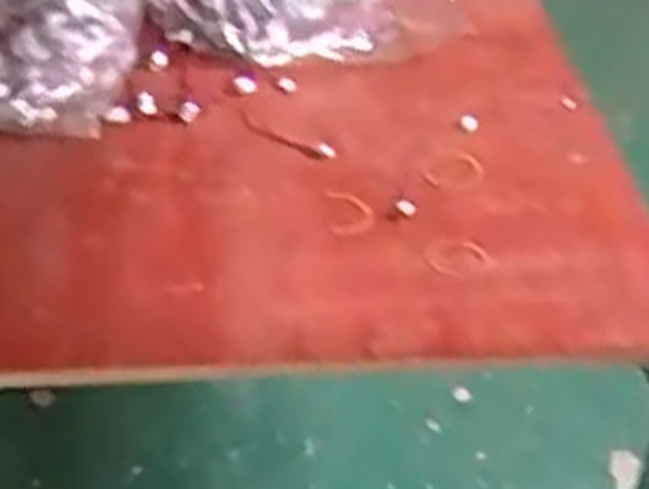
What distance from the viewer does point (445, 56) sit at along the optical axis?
1255 millimetres

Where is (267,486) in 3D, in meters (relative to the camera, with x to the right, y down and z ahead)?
(-0.056, 0.243, 1.271)

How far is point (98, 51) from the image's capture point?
3.858ft

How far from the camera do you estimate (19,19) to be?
1147mm

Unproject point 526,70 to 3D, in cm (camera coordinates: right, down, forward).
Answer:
(18.5, -16.1, 122.7)

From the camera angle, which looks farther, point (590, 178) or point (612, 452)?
point (612, 452)

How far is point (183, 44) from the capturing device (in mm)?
1244

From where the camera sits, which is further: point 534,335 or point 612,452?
point 612,452

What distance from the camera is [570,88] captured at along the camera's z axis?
3.938 ft

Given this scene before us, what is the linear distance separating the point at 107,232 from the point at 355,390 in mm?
431

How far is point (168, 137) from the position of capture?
3.796 ft

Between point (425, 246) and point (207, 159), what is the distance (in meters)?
0.218

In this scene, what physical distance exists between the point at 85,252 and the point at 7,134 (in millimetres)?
182

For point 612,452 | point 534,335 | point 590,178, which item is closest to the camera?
point 534,335

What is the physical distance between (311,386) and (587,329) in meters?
0.450

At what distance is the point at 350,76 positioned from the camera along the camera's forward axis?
120.4 cm

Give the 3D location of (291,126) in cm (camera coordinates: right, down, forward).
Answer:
(-3.0, -10.5, 114.7)

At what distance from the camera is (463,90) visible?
4.027 feet

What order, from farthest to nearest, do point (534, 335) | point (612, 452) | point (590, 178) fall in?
1. point (612, 452)
2. point (590, 178)
3. point (534, 335)

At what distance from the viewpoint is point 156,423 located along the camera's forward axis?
131.6 cm

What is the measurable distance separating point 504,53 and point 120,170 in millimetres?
391

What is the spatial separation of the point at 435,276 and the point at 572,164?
0.211m

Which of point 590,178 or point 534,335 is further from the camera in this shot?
point 590,178
